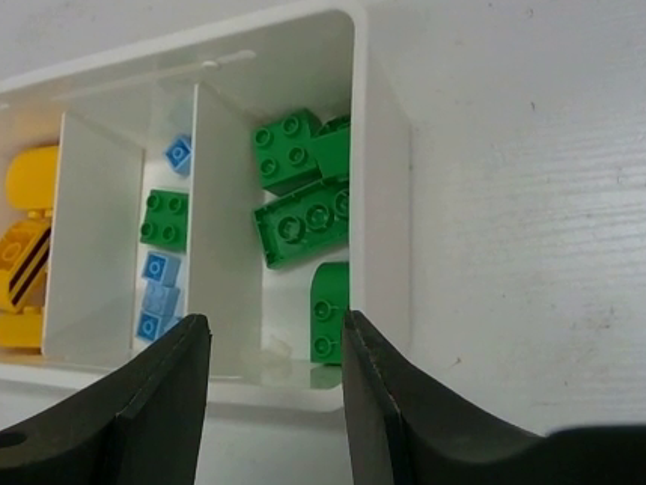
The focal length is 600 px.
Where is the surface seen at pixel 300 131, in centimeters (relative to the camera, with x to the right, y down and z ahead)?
(-1.1, -5.2, 28.3)

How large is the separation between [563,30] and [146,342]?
0.259 metres

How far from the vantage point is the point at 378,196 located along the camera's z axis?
21.1 centimetres

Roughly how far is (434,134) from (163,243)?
6.04 inches

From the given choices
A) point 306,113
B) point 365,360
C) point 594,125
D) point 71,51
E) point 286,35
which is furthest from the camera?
point 71,51

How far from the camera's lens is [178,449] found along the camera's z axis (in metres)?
0.107

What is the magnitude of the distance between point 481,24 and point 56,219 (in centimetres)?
22.4

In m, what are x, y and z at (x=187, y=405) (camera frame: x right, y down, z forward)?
(-0.027, 0.032, 0.116)

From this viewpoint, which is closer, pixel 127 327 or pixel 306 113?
pixel 306 113

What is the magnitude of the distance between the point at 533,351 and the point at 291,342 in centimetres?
11.2

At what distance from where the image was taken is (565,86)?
25.8 centimetres

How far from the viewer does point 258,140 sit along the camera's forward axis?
0.959ft

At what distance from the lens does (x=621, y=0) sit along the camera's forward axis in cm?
25.4

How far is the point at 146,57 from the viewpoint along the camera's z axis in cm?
24.2

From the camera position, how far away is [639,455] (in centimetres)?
3.4

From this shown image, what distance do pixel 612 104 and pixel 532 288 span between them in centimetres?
8.2

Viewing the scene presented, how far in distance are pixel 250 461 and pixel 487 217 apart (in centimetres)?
16.6

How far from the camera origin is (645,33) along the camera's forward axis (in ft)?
0.813

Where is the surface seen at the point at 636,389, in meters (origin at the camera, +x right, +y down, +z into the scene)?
(0.119, 0.056, 0.231)

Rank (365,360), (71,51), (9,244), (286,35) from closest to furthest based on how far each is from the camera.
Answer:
(365,360)
(286,35)
(9,244)
(71,51)

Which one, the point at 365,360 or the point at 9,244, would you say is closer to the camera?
the point at 365,360

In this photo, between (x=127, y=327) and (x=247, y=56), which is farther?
(x=127, y=327)

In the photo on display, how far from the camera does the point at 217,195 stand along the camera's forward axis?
0.879ft
